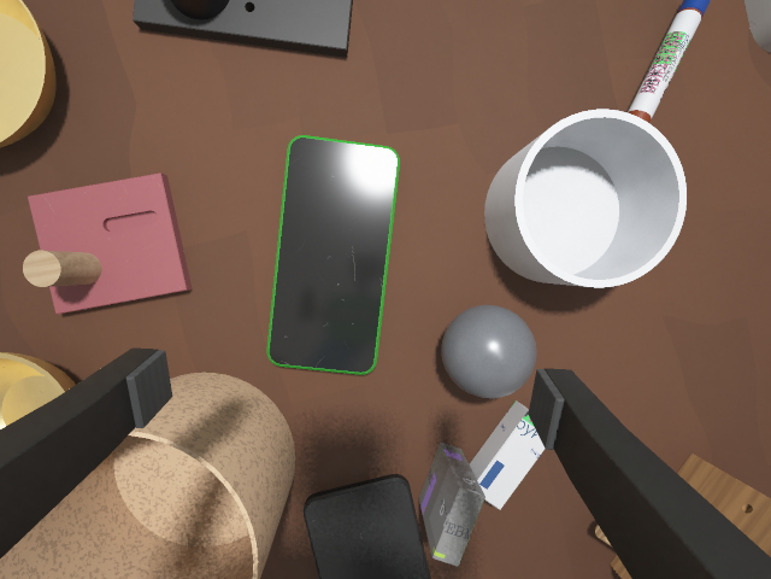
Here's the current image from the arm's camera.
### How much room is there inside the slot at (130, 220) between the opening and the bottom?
0.4 cm

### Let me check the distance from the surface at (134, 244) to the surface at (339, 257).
12.9 cm

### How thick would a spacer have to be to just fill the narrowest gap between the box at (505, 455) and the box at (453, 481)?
0.7 cm

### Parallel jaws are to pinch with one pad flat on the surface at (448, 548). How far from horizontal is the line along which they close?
90 degrees

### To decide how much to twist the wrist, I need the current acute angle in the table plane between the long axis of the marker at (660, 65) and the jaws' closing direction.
67 degrees

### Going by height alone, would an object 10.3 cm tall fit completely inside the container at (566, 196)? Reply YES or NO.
NO

